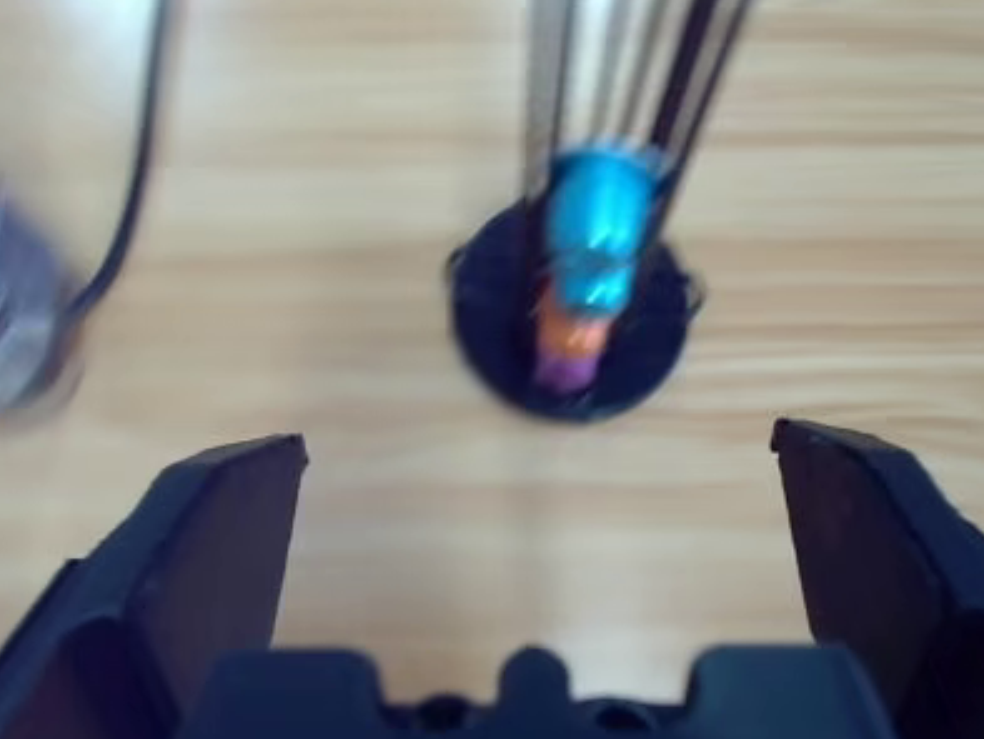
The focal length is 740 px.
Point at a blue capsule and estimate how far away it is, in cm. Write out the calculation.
Pixel: (607, 186)
Edges: (548, 225), (644, 239)
Apparent size = √((644 - 548)² + (239 - 225)²) = 97 px
True size ≈ 2.7 cm
Distance from the camera = focal length · true size / apparent size = 740 · 2.7 / 97 = 20.6 cm
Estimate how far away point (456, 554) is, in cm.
31.9
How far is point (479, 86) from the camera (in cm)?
36.4
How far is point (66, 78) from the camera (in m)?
0.35
